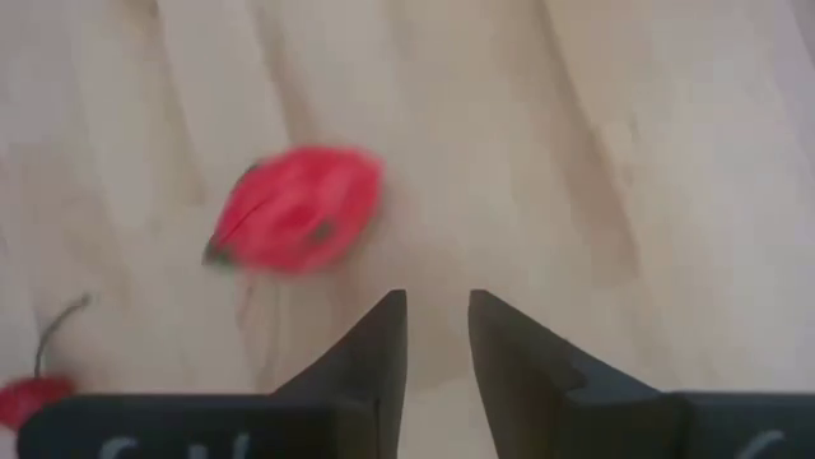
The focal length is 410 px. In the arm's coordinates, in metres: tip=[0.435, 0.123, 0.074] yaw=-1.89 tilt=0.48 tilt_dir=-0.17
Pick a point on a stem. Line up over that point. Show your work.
Stem: at (38, 357)
Going straight down, the gripper lands at: (440, 292)
Gap right in the image ≈ -0.191 m
Gap up in the image ≈ -0.031 m
Image right, in the arm's axes = (cos(yaw), sin(yaw)) = (cos(-1.89), sin(-1.89)) = (-0.314, -0.949)
Image up, in the arm's axes = (-sin(yaw), cos(yaw)) = (0.949, -0.314)
Move = gap right × image right + gap up × image up = -0.191 × (-0.314, -0.949) + (-0.031) × (0.949, -0.314) = (0.031, 0.191) m
Target = tip + move = (0.435, 0.123) + (0.031, 0.191) = (0.466, 0.314) m
Length of the move = √(0.031² + 0.191²) = 0.193 m
Lined up already (within 0.02 m)? 0.193 ≥ 0.02, so no
